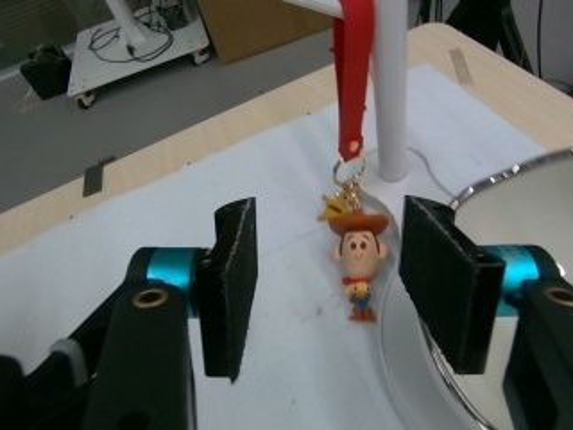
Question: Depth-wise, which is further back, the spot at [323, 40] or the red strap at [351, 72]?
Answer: the spot at [323, 40]

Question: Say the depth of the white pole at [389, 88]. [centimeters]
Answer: 23.3 cm

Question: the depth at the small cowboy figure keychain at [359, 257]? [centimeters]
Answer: 25.0 cm

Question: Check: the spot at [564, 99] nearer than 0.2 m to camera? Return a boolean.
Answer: false

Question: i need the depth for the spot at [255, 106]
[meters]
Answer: 0.444 m

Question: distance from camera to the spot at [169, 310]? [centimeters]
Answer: 6.6 cm

